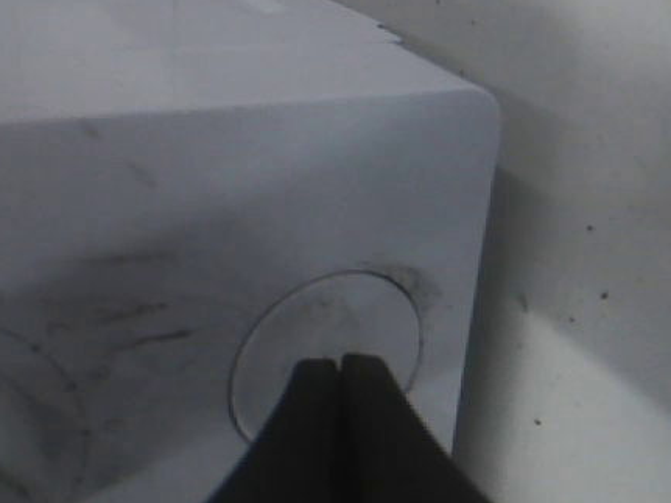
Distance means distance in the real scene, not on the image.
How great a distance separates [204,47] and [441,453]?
7.8 centimetres

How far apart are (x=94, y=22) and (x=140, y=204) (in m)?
0.054

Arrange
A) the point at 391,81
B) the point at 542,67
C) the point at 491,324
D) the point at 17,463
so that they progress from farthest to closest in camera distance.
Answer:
the point at 491,324 → the point at 542,67 → the point at 391,81 → the point at 17,463

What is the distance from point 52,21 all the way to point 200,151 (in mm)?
55

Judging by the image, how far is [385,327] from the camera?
13.2cm

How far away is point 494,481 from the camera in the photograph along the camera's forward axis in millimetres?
175

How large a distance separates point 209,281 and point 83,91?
31mm

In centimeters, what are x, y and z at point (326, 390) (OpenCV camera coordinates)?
(-0.1, 1.8, 10.4)

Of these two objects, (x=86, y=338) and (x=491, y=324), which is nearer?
(x=86, y=338)

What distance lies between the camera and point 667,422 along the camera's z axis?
12.8cm

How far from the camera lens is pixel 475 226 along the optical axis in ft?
0.433

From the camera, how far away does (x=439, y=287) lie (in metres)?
0.134

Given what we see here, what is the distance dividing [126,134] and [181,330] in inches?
1.21

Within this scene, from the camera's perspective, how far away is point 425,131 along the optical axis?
0.119m

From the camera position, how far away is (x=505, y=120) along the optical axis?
151 millimetres

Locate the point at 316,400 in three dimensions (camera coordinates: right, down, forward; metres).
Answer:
(-0.002, 0.019, 0.101)

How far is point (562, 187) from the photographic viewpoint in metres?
0.140

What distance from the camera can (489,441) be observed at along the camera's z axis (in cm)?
17.5

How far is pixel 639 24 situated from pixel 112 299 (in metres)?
0.089

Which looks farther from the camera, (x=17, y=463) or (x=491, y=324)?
(x=491, y=324)

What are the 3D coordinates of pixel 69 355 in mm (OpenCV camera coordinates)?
(-36, 14, 106)

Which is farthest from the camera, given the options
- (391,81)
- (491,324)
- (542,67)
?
(491,324)

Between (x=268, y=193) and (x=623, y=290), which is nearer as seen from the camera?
(x=268, y=193)
